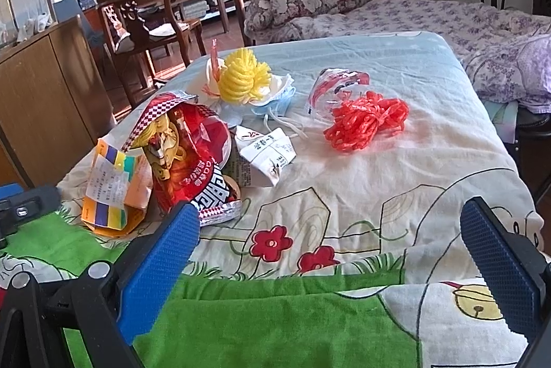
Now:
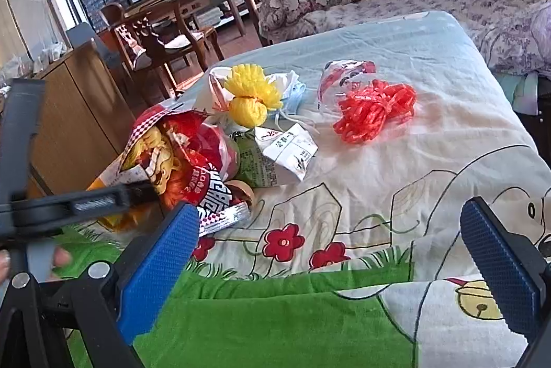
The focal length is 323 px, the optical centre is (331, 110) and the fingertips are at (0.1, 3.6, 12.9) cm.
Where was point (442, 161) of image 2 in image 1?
[431, 176]
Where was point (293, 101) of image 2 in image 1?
[282, 103]
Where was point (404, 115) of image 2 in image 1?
[394, 128]
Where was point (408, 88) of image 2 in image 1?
[401, 103]
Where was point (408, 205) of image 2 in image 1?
[397, 214]
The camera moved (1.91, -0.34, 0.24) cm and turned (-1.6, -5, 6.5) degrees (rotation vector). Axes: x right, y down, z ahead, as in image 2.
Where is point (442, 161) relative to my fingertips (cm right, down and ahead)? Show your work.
Same point in image 1: (431, 176)
Lens distortion: small
With the camera's turn undone = (431, 176) rotated by (1.6, 5, -6.5) degrees = (469, 155)
Disparity in x = 469 - 442 = 27 px
Pixels from centre = 469 - 331 = 138 px
Depth = (focal length · move right - pixels from centre · move ahead) / disparity = (323 · 1.91 - 138 · 0.24) / 27 = (616.93 - 33.12) / 27 = 583.81 / 27 = 21.6 cm
Right of the camera ≈ 7.9 cm
Down from the camera ≈ 3.6 cm
Offset = (right, down, depth) - fingertips = (7.9, 3.6, 21.6) - (0.1, 3.6, 12.9) = (7.8, 0.0, 8.7) cm
Is that point where the fingertips would close? no
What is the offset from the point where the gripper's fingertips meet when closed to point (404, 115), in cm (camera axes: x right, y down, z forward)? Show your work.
Same point in image 1: (394, 128)
Lens distortion: small
With the camera's turn undone = (394, 128) rotated by (1.6, 5, -6.5) degrees = (425, 110)
Disparity in x = 425 - 404 = 21 px
Pixels from centre = 425 - 331 = 94 px
Depth = (focal length · move right - pixels from centre · move ahead) / disparity = (323 · 1.91 - 94 · 0.24) / 21 = (616.93 - 22.56) / 21 = 594.37 / 21 = 28.3 cm
Right of the camera = (x - centre x) · depth / focal length = (404 - 331) · 28.3 / 323 = 6.4 cm
Down from the camera = (y - centre y) · depth / focal length = (115 - 110) · 28.3 / 323 = 0.4 cm
Offset = (right, down, depth) - fingertips = (6.4, 0.4, 28.3) - (0.1, 3.6, 12.9) = (6.3, -3.2, 15.4) cm
Is that point where the fingertips would close? no
